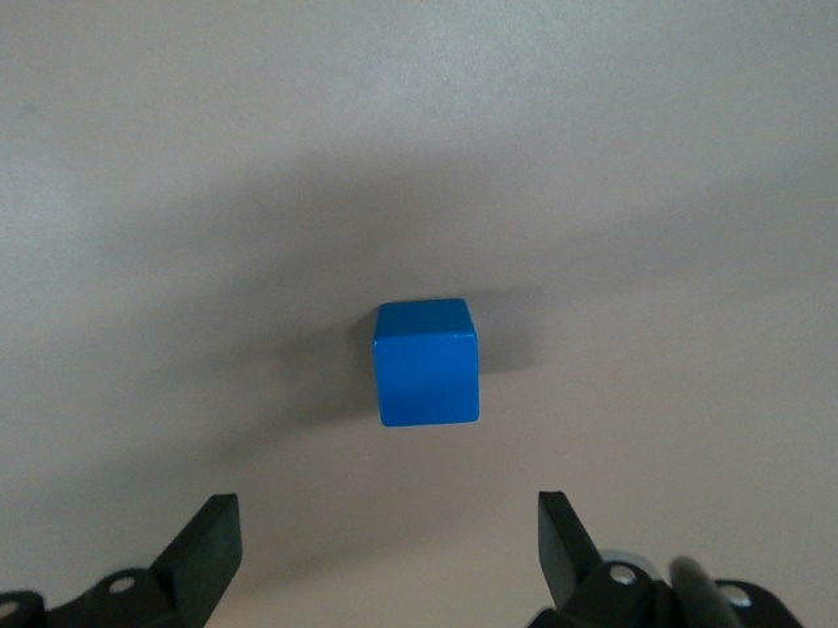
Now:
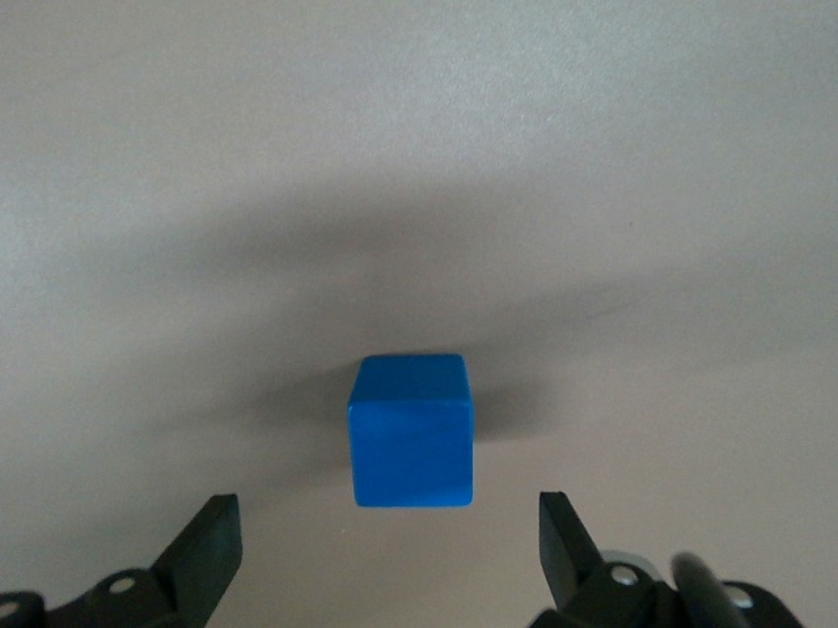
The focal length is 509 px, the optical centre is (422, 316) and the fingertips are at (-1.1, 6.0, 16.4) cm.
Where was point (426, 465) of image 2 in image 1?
[440, 388]
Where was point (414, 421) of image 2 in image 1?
[429, 352]
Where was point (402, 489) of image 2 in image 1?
[421, 410]
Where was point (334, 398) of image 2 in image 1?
[357, 338]
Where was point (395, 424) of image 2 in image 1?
[414, 355]
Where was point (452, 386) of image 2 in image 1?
[459, 322]
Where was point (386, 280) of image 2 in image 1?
[397, 237]
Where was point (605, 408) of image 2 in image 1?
[589, 342]
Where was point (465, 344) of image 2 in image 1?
[467, 290]
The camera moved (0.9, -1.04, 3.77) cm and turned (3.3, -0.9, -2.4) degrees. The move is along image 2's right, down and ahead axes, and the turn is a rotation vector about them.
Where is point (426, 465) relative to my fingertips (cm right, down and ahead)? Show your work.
Same point in image 1: (440, 388)
Lens distortion: small
Corrected for the turn = (440, 388) rotated by (-3.3, 0.9, 2.4) degrees = (445, 419)
Disparity in y = 419 - 465 = -46 px
Pixels from centre = 419 - 316 = 103 px
Depth = (focal length * move down - pixels from centre * move ahead) / disparity = (509 * (-1.04) - 103 * 3.77) / (-46) = (-529.36 - 388.31) / (-46) = -917.67 / (-46) = 19.9 cm
Right of the camera = (x - centre x) * depth / focal length = (426 - 422) * 19.9 / 509 = 0.2 cm
Down from the camera = (y - centre y) * depth / focal length = (465 - 316) * 19.9 / 509 = 5.8 cm
Offset = (right, down, depth) - fingertips = (0.2, 5.8, 19.9) - (-1.1, 6.0, 16.4) = (1.3, -0.2, 3.5) cm
Between the fingers? no
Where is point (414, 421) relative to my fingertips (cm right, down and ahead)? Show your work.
Same point in image 1: (429, 352)
Lens distortion: small
Corrected for the turn = (429, 352) rotated by (-3.3, 0.9, 2.4) degrees = (435, 382)
Disparity in y = 382 - 421 = -39 px
Pixels from centre = 382 - 316 = 66 px
Depth = (focal length * move down - pixels from centre * move ahead) / disparity = (509 * (-1.04) - 66 * 3.77) / (-39) = (-529.36 - 248.82) / (-39) = -778.18 / (-39) = 20.0 cm
Right of the camera = (x - centre x) * depth / focal length = (414 - 422) * 20.0 / 509 = -0.3 cm
Down from the camera = (y - centre y) * depth / focal length = (421 - 316) * 20.0 / 509 = 4.1 cm
Offset = (right, down, depth) - fingertips = (-0.3, 4.1, 20.0) - (-1.1, 6.0, 16.4) = (0.8, -1.9, 3.6) cm
Between the fingers? no
